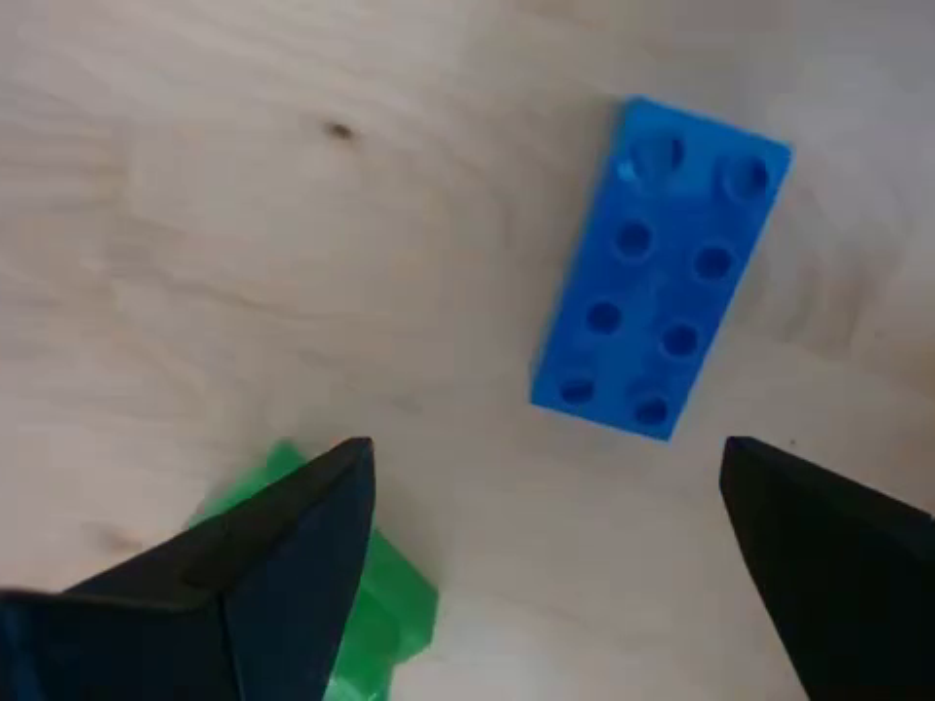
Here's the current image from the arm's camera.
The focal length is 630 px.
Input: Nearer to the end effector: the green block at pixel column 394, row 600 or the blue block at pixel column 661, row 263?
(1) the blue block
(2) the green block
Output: (1)
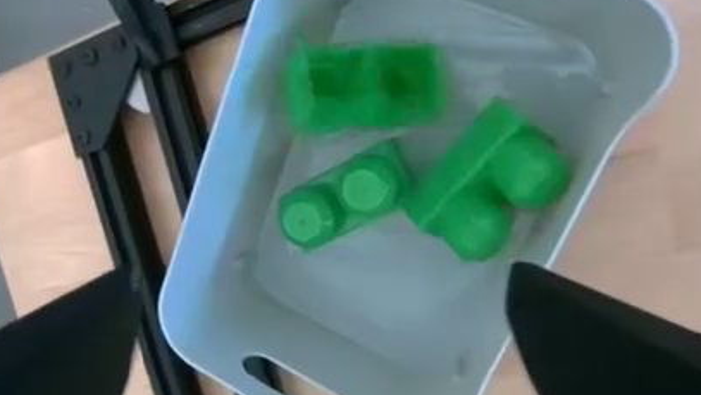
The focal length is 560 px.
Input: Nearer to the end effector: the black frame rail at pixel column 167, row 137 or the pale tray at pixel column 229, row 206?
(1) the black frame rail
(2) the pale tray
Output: (2)
